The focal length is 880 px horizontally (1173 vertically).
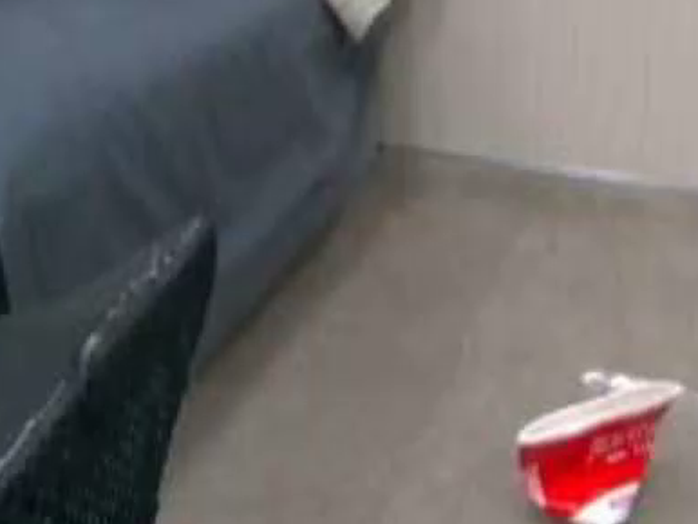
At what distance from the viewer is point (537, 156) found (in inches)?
51.27

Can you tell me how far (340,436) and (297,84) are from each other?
0.30m

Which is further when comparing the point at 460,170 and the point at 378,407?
the point at 460,170

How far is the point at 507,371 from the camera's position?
0.93 metres

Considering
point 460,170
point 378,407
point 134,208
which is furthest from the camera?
point 460,170

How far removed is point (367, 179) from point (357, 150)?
0.14 meters

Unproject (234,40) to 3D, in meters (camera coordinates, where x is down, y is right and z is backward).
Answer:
(-0.160, -0.107, -0.882)

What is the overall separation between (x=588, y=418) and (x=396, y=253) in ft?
1.47

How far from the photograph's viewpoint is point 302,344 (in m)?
0.99

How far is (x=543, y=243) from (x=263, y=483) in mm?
491

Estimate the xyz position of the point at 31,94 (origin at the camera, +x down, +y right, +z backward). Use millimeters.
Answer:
(-95, -235, -709)

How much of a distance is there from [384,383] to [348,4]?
1.135 ft

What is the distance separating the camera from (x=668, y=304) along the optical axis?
1.01 metres

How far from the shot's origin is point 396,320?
1.01 meters

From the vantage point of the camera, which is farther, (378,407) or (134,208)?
(378,407)

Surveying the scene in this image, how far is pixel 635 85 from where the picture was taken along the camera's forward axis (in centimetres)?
121.8

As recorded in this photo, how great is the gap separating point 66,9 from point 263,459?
1.196 feet

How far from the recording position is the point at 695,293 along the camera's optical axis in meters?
1.03

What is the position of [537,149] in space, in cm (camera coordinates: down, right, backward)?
(-12.5, 28.2, -129.8)

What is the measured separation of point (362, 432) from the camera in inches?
34.03

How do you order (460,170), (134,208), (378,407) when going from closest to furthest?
(134,208), (378,407), (460,170)

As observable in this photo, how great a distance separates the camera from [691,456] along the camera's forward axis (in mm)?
811
